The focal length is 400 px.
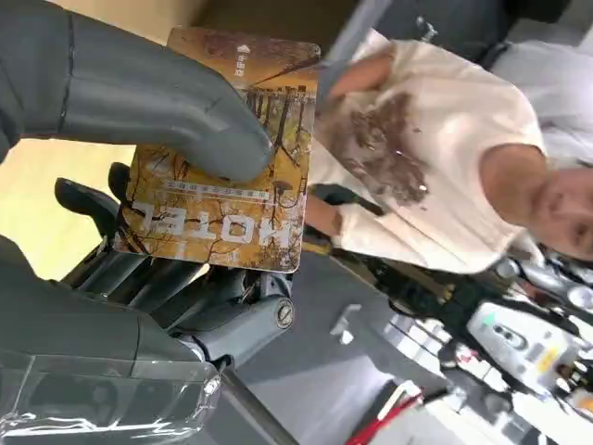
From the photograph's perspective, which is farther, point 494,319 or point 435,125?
point 494,319

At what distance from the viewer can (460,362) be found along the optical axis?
182.6 cm

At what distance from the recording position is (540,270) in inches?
66.43

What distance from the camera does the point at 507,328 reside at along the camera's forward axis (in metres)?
1.660

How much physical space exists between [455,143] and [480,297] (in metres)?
1.122

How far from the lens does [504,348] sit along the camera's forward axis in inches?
65.00

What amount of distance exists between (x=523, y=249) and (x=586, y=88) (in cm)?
64.5

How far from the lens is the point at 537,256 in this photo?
1708mm

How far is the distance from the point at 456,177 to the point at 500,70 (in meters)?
1.094

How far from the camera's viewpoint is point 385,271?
2.006 meters

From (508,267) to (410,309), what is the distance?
17.39 inches

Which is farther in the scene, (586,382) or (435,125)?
(586,382)

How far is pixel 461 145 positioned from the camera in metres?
0.854

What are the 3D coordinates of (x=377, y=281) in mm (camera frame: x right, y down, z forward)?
(393, 290, 2011)

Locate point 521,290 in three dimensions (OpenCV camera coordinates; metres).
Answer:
(0.947, 0.290, 1.771)

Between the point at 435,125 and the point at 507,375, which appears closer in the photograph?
the point at 435,125

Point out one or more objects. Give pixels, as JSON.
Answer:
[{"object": "card", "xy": [227, 209]}]

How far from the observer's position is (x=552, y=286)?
5.424 feet
